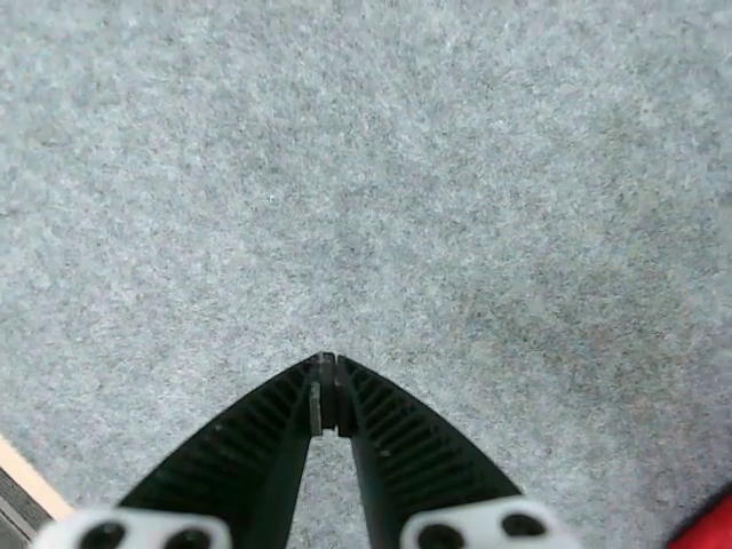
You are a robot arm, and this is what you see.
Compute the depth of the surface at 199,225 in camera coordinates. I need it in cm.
Somewhere near 21.2 centimetres.
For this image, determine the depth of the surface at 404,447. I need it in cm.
Approximately 9.4 centimetres.
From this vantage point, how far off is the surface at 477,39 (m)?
It's 0.194 metres away.
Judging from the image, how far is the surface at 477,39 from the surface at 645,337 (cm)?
It's about 13.5 centimetres.
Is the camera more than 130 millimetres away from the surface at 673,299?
Yes.
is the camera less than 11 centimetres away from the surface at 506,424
No.
